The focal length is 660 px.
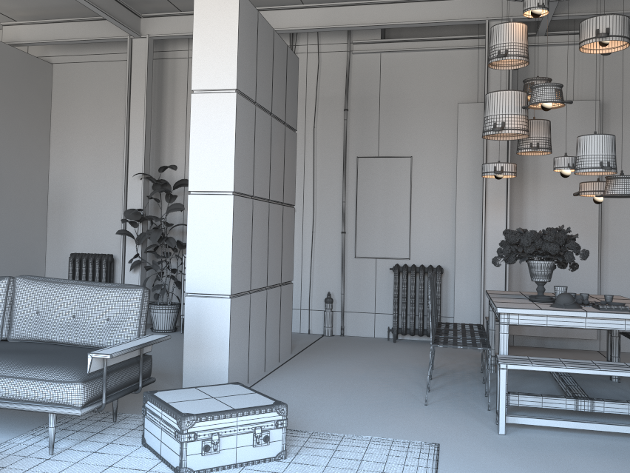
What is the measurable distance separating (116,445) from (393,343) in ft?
15.6

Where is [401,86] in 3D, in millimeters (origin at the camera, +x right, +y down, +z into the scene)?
(1123, -1948, 8529)

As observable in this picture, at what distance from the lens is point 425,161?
27.7 feet

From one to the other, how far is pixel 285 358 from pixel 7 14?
252 inches

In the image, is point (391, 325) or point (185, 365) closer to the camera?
point (185, 365)

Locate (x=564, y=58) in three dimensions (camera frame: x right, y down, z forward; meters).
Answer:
(3.08, -2.19, 8.11)

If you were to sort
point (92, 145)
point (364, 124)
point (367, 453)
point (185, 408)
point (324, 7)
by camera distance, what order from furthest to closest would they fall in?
point (92, 145), point (364, 124), point (324, 7), point (367, 453), point (185, 408)

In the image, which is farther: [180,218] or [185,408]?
[180,218]

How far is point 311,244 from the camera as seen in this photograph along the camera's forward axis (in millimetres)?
8702

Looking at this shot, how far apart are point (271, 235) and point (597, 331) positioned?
436 centimetres

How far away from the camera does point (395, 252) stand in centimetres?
852

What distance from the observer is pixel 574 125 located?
7.92 metres

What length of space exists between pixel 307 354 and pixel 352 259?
188 centimetres

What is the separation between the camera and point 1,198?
339 inches

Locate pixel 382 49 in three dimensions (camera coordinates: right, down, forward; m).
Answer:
(0.89, -2.45, 8.56)

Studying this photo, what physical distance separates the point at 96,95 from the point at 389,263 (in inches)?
192

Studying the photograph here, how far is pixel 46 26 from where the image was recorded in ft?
29.3

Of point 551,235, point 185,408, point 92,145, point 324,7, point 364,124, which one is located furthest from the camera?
point 92,145

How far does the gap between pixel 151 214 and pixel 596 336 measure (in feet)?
19.7

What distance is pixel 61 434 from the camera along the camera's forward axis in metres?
4.08

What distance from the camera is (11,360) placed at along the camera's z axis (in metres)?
3.87

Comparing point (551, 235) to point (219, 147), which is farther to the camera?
point (551, 235)

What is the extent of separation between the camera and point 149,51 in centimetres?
857
